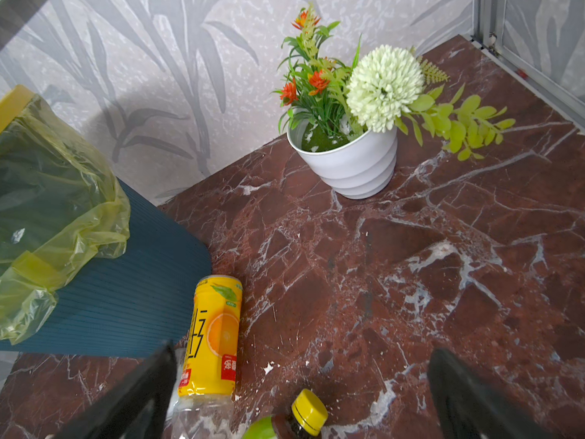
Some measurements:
Input: To tow the bin at (123, 307) further from the centre of the photo, which side of it should the rope be tied to, left or right?
Output: left
Input: In which direction, right or left, would the bin at (123, 307) travel across the frame if it were taken away from the middle?
Output: left
